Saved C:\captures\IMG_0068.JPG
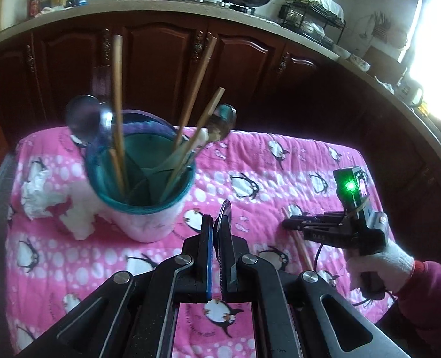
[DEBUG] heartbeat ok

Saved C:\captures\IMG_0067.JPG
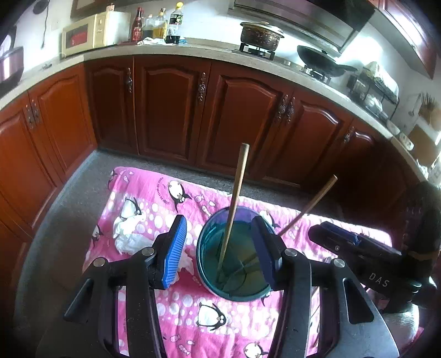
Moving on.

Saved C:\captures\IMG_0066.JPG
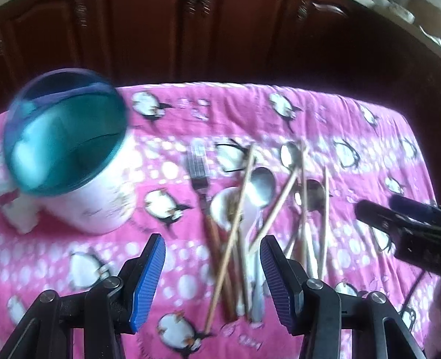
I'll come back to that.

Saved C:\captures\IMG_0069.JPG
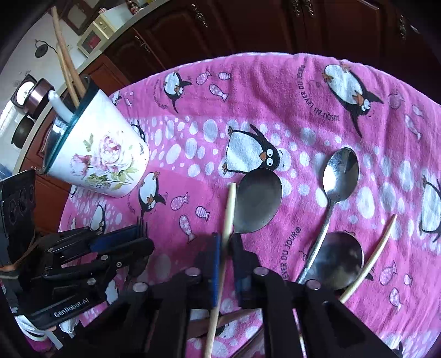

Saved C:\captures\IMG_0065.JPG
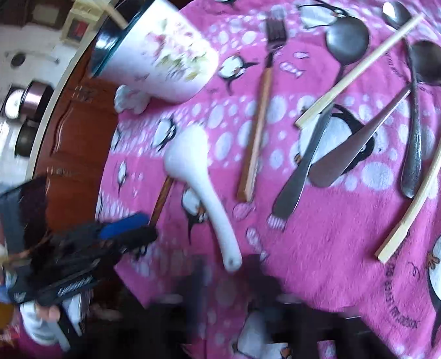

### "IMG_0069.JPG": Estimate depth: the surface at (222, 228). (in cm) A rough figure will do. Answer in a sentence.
From where the picture was taken, the surface at (222, 228) is about 13 centimeters away.

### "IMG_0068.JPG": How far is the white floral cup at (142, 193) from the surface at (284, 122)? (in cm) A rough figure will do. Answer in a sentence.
The Euclidean distance from the white floral cup at (142, 193) to the surface at (284, 122) measures 116 centimeters.

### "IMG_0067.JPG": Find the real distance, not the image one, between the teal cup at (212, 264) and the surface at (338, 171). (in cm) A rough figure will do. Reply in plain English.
Straight-line distance, the teal cup at (212, 264) to the surface at (338, 171): 109 centimeters.

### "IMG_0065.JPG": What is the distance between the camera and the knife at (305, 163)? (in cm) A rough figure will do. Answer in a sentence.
Along the camera's viewing axis, the knife at (305, 163) is 12 centimeters out.

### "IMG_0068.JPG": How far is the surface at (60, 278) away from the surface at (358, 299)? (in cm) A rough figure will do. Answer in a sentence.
distance from the surface at (60, 278) to the surface at (358, 299) is roughly 49 centimeters

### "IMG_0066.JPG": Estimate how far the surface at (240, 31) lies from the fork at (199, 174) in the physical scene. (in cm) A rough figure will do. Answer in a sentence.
The fork at (199, 174) and the surface at (240, 31) are 77 centimeters apart.

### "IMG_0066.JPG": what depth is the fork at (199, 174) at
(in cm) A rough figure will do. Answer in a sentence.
Measured from the camera, the fork at (199, 174) is 28 centimeters away.

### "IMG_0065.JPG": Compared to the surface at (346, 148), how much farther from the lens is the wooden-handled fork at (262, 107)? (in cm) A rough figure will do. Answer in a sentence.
The depth gap between the surface at (346, 148) and the farther wooden-handled fork at (262, 107) is 4 centimeters.

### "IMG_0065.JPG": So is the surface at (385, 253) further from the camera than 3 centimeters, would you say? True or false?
True

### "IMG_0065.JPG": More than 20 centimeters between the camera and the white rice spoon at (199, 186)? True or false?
False

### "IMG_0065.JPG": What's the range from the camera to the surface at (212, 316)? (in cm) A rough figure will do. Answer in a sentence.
The camera is separated from the surface at (212, 316) by 13 centimeters.

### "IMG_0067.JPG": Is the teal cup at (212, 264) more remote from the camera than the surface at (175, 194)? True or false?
False

